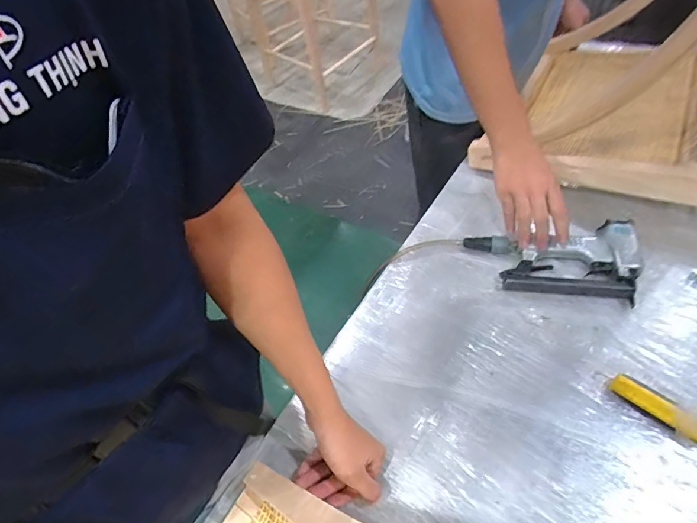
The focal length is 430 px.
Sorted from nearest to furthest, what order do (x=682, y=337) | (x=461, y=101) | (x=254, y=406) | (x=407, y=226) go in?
(x=254, y=406)
(x=682, y=337)
(x=461, y=101)
(x=407, y=226)

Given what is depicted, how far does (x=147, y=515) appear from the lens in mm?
382

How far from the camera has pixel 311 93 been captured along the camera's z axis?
235.3 centimetres

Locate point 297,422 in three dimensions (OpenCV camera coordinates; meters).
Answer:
(-0.068, 0.216, 0.573)

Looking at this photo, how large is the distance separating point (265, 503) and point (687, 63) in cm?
93.1

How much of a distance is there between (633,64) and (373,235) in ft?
3.487

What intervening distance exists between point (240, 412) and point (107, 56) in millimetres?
351

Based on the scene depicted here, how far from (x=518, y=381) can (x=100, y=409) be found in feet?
1.612

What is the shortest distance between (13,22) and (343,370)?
1.761ft

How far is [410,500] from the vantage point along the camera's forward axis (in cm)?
50.4

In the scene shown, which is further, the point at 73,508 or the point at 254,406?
the point at 254,406

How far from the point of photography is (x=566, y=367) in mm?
579

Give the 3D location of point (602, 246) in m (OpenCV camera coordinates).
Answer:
(0.386, -0.023, 0.649)

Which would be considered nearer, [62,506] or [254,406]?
[62,506]

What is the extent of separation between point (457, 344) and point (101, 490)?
0.453 m

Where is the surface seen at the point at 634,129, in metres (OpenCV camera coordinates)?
(0.504, -0.232, 0.754)

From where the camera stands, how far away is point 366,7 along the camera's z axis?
2.504 meters

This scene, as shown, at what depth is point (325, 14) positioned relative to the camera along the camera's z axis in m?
2.531

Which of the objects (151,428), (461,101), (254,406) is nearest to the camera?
(151,428)

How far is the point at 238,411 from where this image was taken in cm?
43.6

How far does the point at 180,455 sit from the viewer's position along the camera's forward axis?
39.2cm

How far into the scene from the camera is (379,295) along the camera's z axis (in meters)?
0.690

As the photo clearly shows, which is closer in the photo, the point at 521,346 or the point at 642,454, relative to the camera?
the point at 642,454
